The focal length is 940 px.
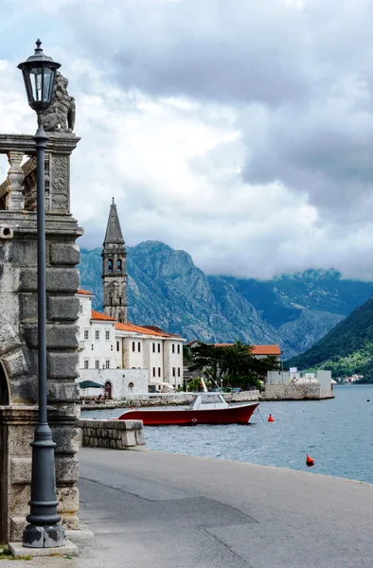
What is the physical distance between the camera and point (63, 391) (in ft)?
38.0

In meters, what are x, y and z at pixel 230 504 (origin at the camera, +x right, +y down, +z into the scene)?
(0.68, 3.39, 14.49)

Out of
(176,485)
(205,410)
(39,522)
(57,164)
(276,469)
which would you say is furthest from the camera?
(205,410)

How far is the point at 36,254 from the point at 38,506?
3.18 meters

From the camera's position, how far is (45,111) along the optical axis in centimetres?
1215

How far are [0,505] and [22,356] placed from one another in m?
1.87

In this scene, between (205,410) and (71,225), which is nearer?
(71,225)

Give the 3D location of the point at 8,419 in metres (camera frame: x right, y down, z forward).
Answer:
(-2.11, 1.62, 11.21)

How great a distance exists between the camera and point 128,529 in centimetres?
1220

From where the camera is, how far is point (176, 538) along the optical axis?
11484mm

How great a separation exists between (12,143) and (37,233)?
1.44 m

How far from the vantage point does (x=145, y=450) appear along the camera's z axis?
26.0 m

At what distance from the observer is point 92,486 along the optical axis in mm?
17250

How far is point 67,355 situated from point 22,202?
6.64ft

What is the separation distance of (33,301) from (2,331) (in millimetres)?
546

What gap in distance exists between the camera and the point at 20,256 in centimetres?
1164

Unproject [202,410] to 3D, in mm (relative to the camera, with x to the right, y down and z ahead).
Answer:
(1282, 10370, 77312)

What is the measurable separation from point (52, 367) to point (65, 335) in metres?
0.44

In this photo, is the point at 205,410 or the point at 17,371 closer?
the point at 17,371

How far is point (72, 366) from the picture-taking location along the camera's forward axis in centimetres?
1164

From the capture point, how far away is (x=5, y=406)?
441 inches

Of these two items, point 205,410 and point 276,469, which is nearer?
point 276,469

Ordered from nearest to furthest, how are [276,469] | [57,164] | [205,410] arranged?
[57,164]
[276,469]
[205,410]
